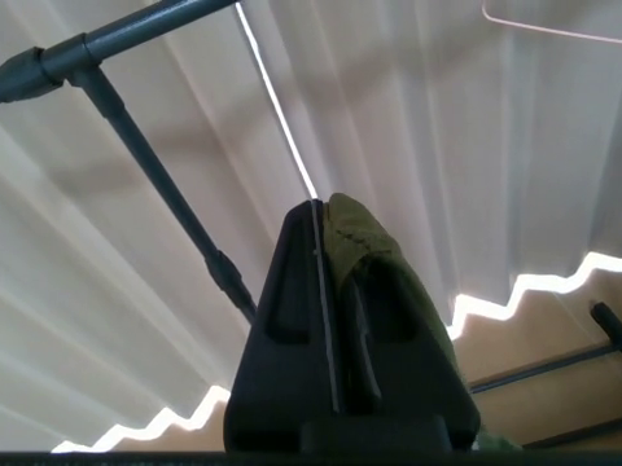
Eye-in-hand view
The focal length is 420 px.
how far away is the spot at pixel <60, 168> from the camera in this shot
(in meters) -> It's 0.659 meters away.
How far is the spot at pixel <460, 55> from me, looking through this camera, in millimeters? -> I'd say 666 millimeters.
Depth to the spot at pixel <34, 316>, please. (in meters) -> The spot at pixel <34, 316> sits about 0.858 meters away.
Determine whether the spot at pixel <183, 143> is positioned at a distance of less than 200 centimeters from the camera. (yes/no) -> yes
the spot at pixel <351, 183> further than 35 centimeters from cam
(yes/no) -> yes
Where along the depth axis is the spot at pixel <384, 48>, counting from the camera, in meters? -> 0.634 meters from the camera.
